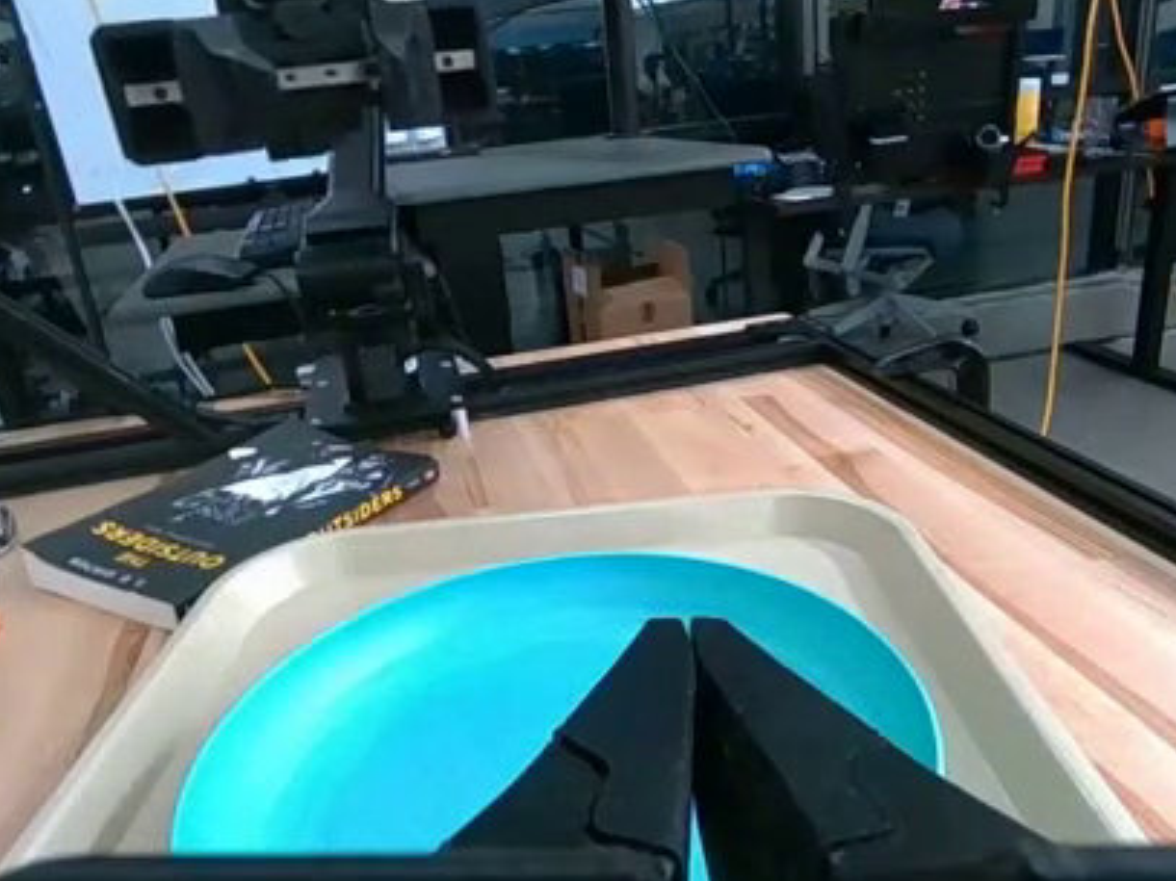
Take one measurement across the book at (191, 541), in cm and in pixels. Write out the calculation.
Real size ≈ 21.3 cm
Endpoints: (73, 597), (385, 451)
Apparent size = √((385 - 73)² + (597 - 451)²) = 344 px
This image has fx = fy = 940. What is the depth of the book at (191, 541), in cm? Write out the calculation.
Distance = focal length · real size / apparent size = 940 · 21.3 / 344 = 58.2 cm
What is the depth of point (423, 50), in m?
0.458
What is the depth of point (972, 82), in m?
2.305
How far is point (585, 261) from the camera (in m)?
3.456
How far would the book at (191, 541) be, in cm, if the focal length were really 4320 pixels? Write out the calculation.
Distance = focal length · real size / apparent size = 4320 · 21.3 / 344 = 267.5 cm
